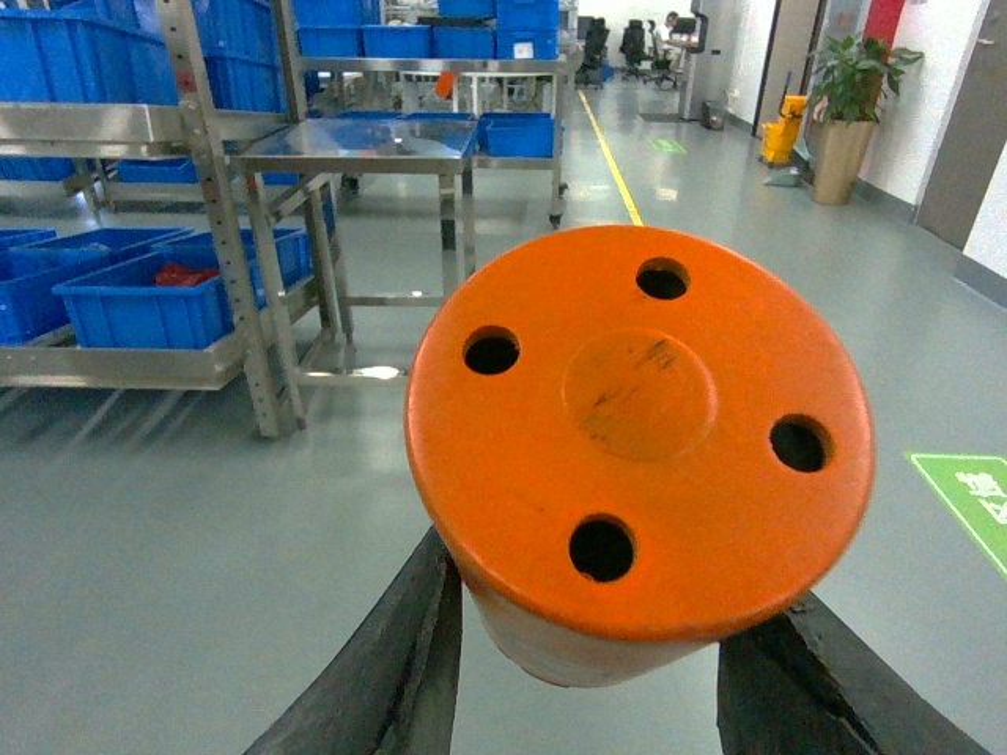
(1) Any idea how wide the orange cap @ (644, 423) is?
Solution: 47 mm.
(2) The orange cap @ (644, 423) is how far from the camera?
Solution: 62 mm.
